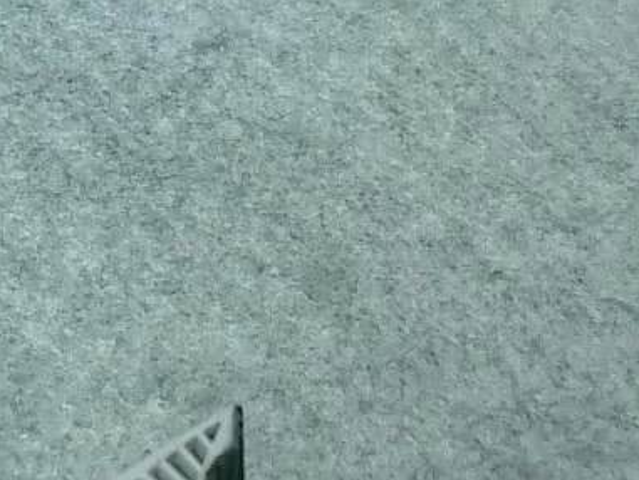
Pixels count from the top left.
(1) depth check: the spot at pixel x=567, y=363 beyond the spot at pixel x=405, y=67? Reply YES or NO.
Solution: NO.
(2) I'd like the distance from the camera to the mat near x=274, y=143. Use cm.
Solution: About 18 cm.
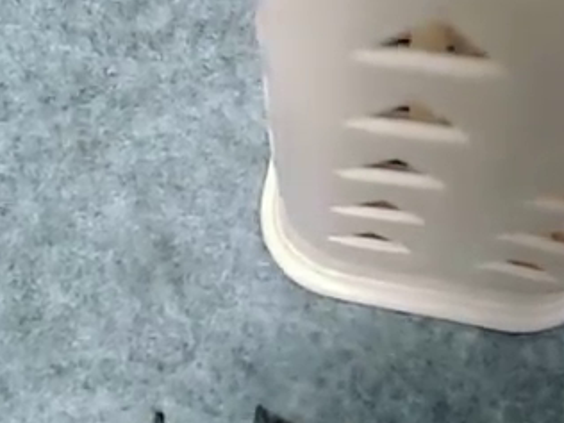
(3) depth check: the basket near x=523, y=100 beyond the spot at pixel x=120, y=275? Reply YES or NO.
Solution: NO.
(4) I'd like the distance from the camera to the spot at pixel x=389, y=6. Use cm.
Solution: About 7 cm.
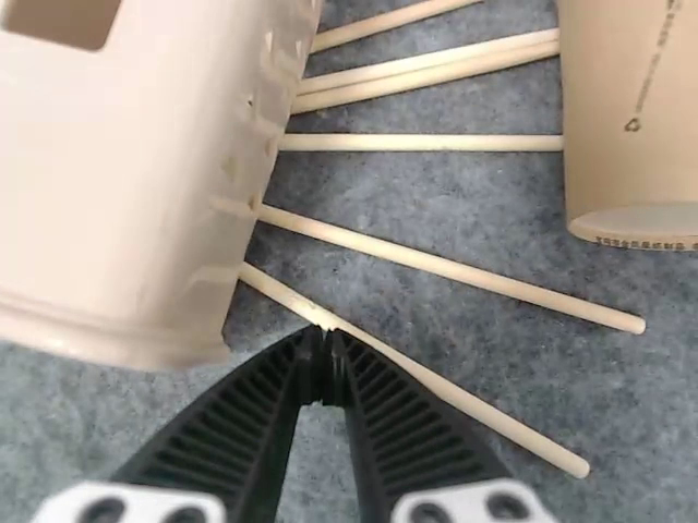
(5) depth check: the tipped-over basket near x=131, y=165 beyond the spot at pixel x=374, y=206? Reply YES or NO.
Solution: NO.
(6) I'd like the distance from the camera to the spot at pixel x=678, y=77. Use cm.
Solution: About 11 cm.
